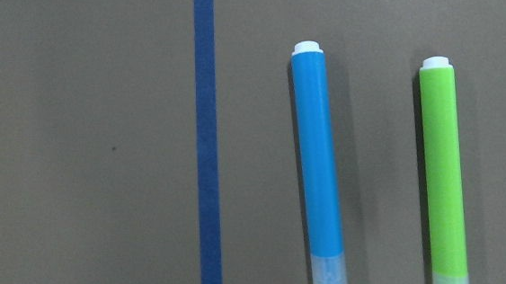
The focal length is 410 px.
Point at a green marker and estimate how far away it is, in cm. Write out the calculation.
Pixel: (436, 73)
Opposite edges: (427, 183), (460, 180)
Size in pixels = √((460 − 427)² + (183 − 180)²) = 33 px
Physical size ≈ 1.4 cm
Distance from the camera = focal length × physical size / size in pixels = 410 × 1.4 / 33 = 17.4 cm
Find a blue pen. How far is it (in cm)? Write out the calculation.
Pixel: (308, 61)
Opposite edges: (303, 176), (335, 172)
Size in pixels = √((335 − 303)² + (176 − 172)²) = 32 px
Physical size ≈ 1.5 cm
Distance from the camera = focal length × physical size / size in pixels = 410 × 1.5 / 32 = 19.2 cm
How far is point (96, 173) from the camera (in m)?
0.20
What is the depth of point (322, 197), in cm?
18.5
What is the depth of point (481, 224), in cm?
19.4
